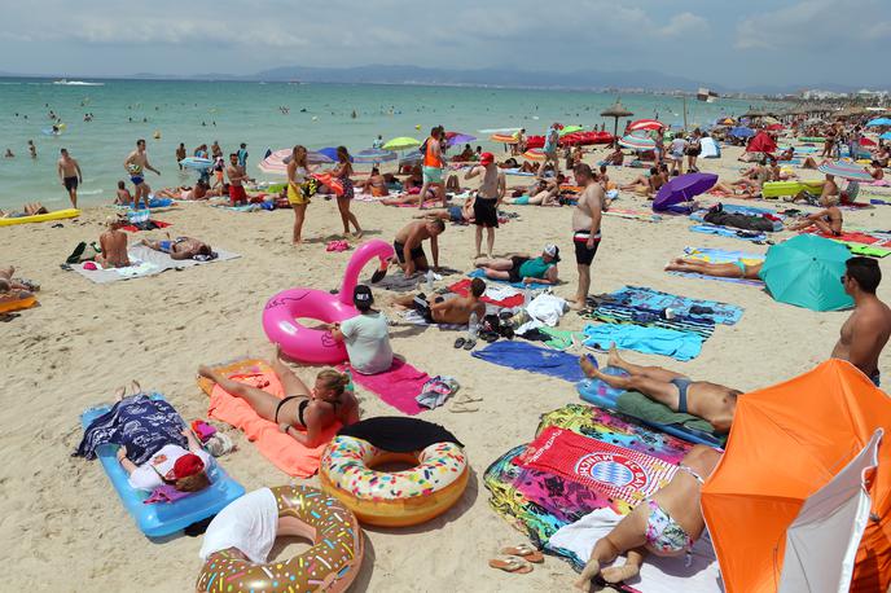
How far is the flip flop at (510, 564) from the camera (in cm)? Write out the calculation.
Endpoints: (488, 562), (533, 566)
Real span ≈ 26.7 cm
Apparent span = sqrt((533 - 488)^2 + (566 - 562)^2) = 45 px
Focal length ≈ 580 px
Depth = focal length * real span / apparent span = 580 * 26.7 / 45 = 344.1 cm
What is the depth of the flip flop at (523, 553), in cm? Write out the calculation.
Endpoints: (502, 548), (544, 561)
Real span ≈ 26.5 cm
Apparent span = sqrt((544 - 502)^2 + (561 - 548)^2) = 44 px
Depth = focal length * real span / apparent span = 580 * 26.5 / 44 = 349.3 cm
